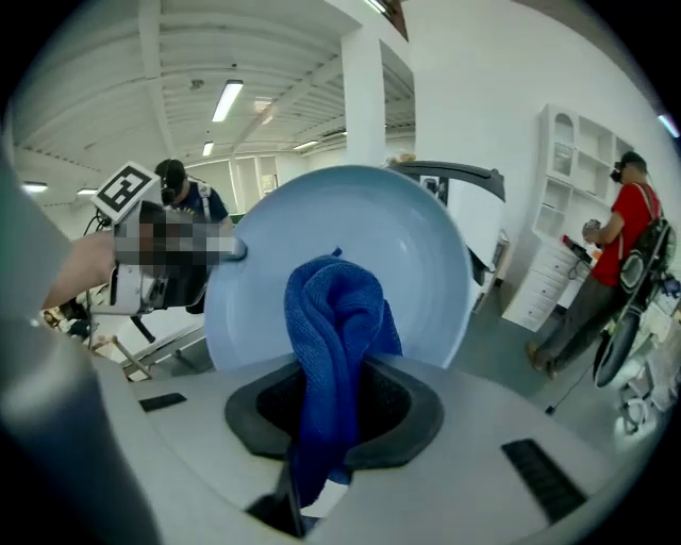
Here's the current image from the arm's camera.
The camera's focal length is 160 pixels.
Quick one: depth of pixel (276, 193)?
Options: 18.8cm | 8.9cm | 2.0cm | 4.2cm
18.8cm
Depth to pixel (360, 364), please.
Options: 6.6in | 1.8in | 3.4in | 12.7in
3.4in
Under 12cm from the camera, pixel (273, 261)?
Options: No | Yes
No
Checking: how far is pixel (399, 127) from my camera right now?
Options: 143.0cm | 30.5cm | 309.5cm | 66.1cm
309.5cm
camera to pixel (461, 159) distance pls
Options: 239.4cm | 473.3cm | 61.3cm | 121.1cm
121.1cm
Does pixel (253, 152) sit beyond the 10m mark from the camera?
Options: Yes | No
No
